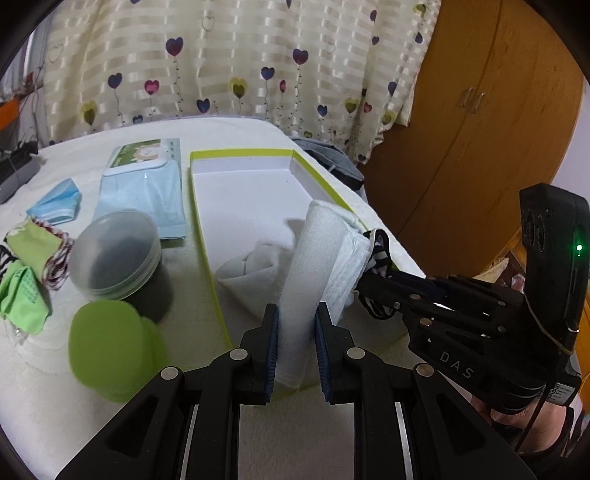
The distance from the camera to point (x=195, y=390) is 6.2 cm.
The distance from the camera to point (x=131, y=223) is 12.2 cm.
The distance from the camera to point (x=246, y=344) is 8.7 cm.
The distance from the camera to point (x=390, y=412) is 4.8 cm.
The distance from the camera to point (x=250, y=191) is 26.9 cm.
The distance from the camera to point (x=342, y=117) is 81.5 cm.
